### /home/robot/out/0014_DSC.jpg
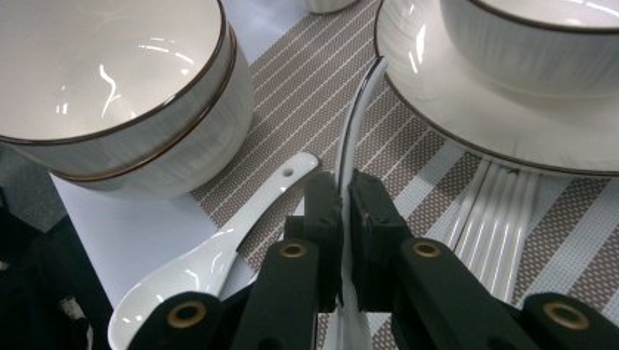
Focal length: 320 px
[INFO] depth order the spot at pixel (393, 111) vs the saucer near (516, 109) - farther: the spot at pixel (393, 111)
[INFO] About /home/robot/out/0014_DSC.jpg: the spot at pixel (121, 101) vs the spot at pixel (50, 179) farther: the spot at pixel (50, 179)
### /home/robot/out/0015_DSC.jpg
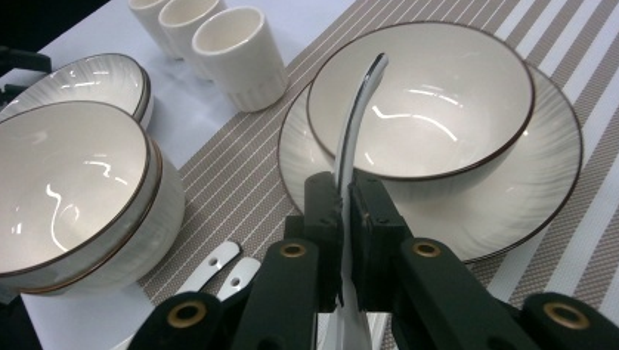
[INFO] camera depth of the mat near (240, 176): 26.3 cm
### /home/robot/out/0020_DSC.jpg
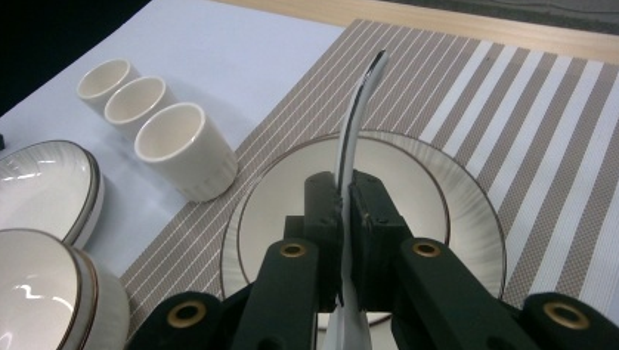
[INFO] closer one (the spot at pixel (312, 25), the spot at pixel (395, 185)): the spot at pixel (395, 185)
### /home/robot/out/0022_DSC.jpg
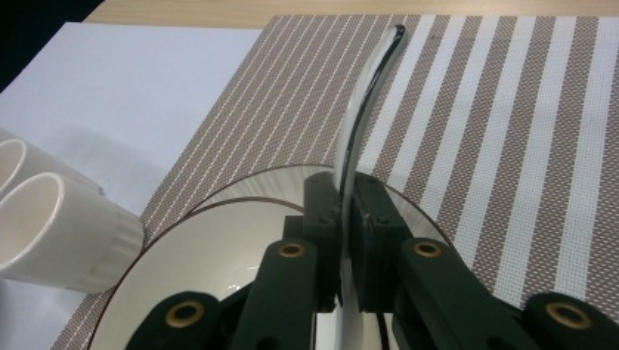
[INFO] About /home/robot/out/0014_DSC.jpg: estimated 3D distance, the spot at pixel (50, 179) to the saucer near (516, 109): 151.0 cm
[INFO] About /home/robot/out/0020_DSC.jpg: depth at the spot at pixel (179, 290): 25.4 cm
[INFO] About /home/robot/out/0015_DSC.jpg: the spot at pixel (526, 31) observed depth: 27.1 cm
